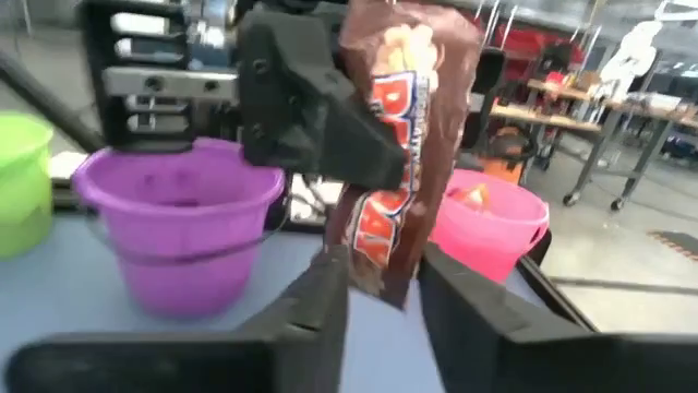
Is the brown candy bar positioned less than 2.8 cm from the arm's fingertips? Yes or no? No
